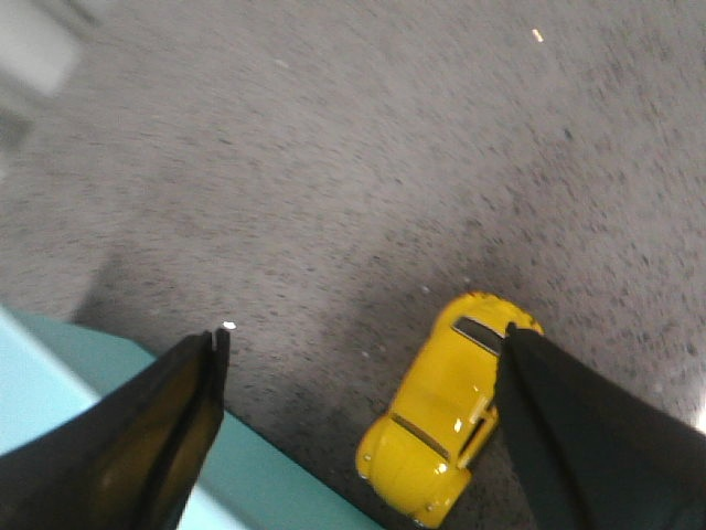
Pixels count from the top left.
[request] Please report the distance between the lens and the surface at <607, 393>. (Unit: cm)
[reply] 8.2cm.
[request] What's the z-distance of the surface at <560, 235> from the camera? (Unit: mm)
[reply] 262mm.
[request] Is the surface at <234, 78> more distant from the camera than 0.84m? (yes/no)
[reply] No.
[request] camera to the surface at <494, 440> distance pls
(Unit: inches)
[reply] 9.9in.
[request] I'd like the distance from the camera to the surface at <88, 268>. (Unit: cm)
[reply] 37.2cm.
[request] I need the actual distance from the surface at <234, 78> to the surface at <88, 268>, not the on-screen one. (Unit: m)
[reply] 0.164m.
